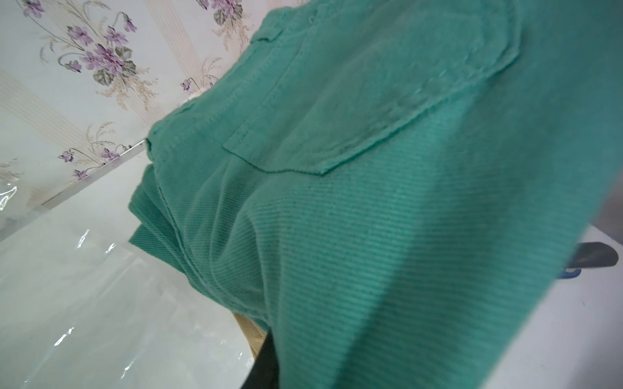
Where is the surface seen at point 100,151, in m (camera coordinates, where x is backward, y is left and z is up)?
(-0.386, 0.370, 0.067)

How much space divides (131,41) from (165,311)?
14.73 inches

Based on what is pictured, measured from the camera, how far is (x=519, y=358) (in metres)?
0.27

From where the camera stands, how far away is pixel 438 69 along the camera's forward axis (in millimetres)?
69

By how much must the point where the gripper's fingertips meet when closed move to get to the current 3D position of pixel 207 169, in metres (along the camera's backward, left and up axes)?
(-0.055, 0.070, 0.065)

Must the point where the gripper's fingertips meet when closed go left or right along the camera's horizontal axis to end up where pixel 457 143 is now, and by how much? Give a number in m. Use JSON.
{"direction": "right", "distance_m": 0.042}

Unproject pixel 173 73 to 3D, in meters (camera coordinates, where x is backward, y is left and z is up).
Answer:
(-0.398, 0.246, 0.204)

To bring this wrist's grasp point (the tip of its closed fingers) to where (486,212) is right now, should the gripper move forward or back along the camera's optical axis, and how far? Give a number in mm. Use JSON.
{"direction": "back", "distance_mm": 42}

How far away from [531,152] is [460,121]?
1.8 cm

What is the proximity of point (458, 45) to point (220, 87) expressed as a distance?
0.18 meters

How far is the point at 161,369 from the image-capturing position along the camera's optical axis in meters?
0.27

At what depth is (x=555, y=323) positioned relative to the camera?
28.1cm

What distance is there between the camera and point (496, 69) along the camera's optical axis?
64 millimetres

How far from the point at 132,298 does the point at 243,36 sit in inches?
18.58

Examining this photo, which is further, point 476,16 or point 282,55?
point 282,55

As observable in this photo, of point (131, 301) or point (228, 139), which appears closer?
point (228, 139)

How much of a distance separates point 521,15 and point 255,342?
201mm

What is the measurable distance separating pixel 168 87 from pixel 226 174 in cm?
38.6

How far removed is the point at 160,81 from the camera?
39.1cm

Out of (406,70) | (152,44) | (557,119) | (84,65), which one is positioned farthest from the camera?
(152,44)

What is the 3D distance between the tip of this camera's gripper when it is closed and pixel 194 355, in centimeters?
26.8

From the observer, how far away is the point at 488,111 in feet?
0.20

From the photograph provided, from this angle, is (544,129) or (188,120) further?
(188,120)

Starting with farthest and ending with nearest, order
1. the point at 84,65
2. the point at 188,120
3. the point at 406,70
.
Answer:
the point at 84,65 → the point at 188,120 → the point at 406,70

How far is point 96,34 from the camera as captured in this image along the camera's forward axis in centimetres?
30.1

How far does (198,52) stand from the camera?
1.335 feet

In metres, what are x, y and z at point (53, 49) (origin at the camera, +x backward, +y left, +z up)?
(-0.280, 0.328, 0.172)
